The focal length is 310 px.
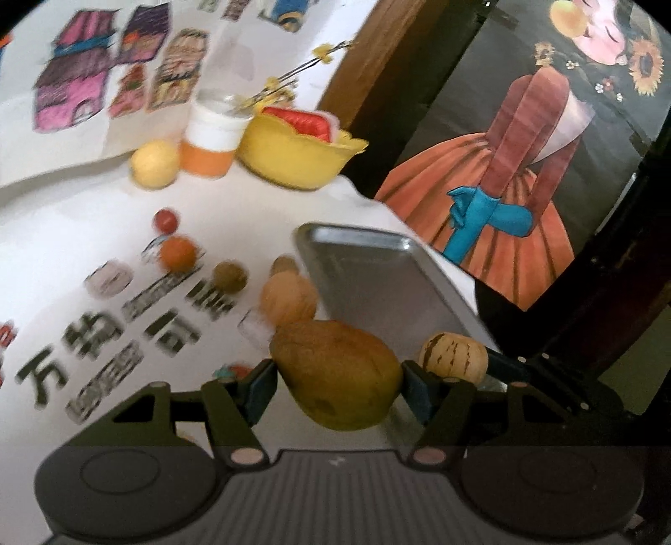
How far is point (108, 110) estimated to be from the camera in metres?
0.194

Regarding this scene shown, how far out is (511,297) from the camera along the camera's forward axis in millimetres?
846

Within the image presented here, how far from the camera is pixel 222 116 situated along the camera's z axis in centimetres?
30.1

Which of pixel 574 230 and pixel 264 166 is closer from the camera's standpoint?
pixel 264 166

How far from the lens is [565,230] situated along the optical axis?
27.35 inches

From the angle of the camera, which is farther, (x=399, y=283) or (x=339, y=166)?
(x=339, y=166)

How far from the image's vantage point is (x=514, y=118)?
23.52 inches

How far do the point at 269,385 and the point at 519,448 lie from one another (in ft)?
0.341

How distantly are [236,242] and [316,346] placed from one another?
0.195 metres

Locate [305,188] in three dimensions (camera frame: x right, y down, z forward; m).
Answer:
(-0.051, -0.156, 0.454)

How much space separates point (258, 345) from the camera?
22.0 cm

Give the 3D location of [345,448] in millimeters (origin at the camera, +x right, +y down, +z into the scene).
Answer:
(5, 105, 188)

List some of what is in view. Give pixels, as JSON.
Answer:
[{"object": "white printed tablecloth", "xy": [63, 235]}]

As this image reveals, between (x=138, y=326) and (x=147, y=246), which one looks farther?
(x=147, y=246)

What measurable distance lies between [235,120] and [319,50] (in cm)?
14.9

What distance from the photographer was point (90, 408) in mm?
121

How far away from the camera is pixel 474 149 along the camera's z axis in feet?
2.195

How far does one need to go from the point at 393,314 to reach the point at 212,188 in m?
0.266
